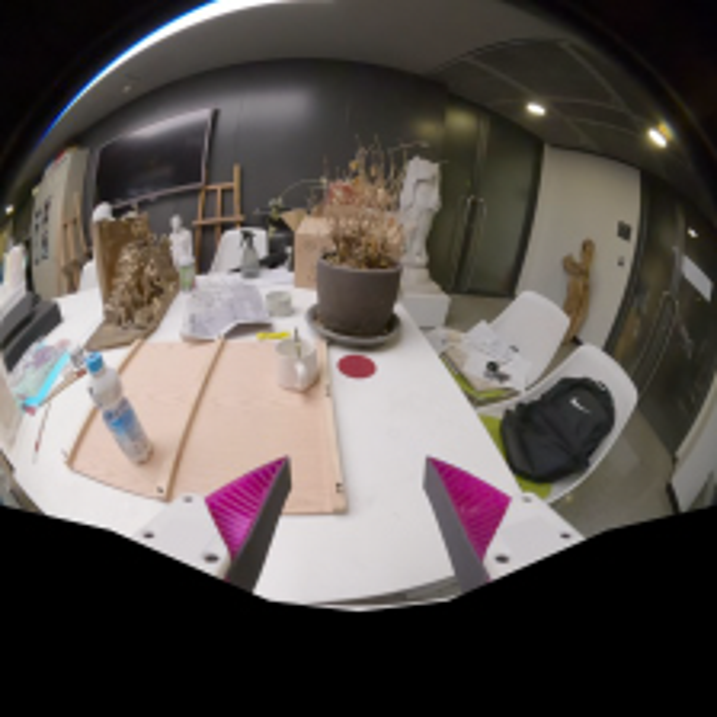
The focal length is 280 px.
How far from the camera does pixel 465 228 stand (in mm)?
2929

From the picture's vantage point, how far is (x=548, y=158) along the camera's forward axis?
234.1 cm

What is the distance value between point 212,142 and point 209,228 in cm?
92.1

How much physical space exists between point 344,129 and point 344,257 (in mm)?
2309

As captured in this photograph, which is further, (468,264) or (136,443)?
(468,264)

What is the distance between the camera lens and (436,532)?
33.5 centimetres

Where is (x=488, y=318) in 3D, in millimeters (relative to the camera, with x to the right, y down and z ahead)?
(1457, -438, 2939)

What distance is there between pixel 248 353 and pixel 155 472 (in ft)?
1.224

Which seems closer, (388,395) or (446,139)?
(388,395)

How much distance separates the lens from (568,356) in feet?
8.048

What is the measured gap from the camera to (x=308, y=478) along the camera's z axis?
39.5cm

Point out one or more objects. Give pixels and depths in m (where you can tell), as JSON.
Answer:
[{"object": "water bottle", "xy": [116, 411]}, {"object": "potted plant", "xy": [360, 270], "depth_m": 0.626}, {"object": "small cup", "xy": [302, 363], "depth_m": 0.518}, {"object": "wooden board", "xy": [264, 420], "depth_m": 0.482}, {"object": "table", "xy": [379, 449], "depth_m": 0.464}, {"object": "bag", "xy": [564, 427], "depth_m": 0.696}]

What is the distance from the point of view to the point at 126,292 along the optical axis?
0.594 meters

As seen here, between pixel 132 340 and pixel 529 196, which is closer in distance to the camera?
pixel 132 340

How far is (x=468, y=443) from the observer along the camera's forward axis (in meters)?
0.489

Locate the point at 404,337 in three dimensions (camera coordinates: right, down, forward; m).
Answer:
(0.130, -0.056, 0.805)

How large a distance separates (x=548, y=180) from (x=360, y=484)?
4231mm

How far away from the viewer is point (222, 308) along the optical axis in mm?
824
